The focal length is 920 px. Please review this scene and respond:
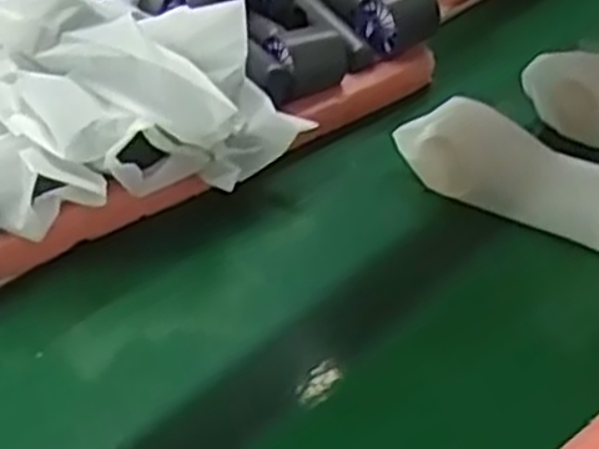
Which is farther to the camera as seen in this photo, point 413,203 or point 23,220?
point 413,203

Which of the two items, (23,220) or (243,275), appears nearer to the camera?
(23,220)

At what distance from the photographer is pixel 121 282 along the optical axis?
717mm

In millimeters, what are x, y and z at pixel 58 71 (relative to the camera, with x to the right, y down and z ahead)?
(-172, -108, 660)

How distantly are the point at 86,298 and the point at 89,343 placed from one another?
3.6cm

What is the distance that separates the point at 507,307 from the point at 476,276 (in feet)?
0.10

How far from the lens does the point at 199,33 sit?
0.68 metres

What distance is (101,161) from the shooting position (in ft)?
2.07

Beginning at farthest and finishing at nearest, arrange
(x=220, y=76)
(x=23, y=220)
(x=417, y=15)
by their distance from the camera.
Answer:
(x=417, y=15) > (x=220, y=76) > (x=23, y=220)

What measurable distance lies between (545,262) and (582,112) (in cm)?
14.7

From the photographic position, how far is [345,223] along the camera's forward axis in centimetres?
73.1

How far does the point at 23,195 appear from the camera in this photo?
1.966 ft

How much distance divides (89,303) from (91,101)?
6.39 inches

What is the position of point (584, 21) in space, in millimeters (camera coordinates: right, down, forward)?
(383, -272, 1255)

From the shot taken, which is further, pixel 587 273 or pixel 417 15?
pixel 417 15

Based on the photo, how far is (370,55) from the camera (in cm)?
79.7

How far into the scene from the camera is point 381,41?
806 millimetres

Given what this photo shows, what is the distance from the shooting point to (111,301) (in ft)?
2.35

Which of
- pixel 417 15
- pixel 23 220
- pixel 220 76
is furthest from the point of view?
pixel 417 15

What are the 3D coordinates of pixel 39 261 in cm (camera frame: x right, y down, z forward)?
(-18.5, 2.6, 65.2)

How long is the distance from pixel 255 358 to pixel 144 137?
179 millimetres

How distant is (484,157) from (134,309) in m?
0.29

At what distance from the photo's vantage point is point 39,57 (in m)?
0.66
